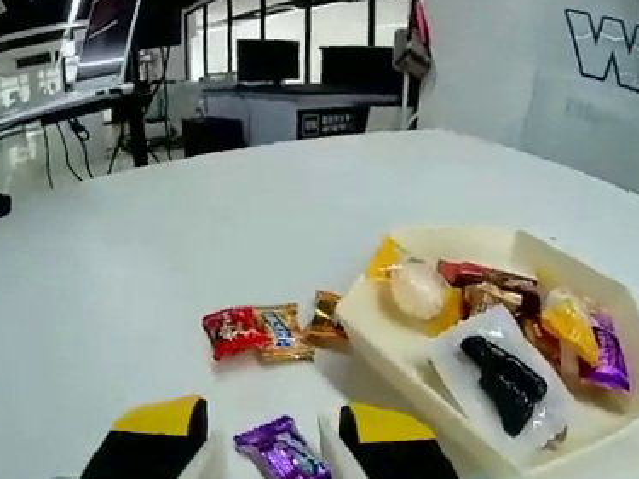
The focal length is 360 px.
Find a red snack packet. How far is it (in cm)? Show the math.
Location: (234, 333)
Opposite edges: (210, 339), (256, 323)
Apparent size = √((256 − 210)² + (339 − 323)²) = 49 px
Actual size ≈ 2.6 cm
Depth = focal length × actual size / apparent size = 360 × 2.6 / 49 = 19.1 cm
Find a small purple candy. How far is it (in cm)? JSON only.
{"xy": [293, 471], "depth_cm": 11.7}
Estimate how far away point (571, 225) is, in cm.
33.2
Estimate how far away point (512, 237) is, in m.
0.237
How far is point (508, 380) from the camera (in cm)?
12.2
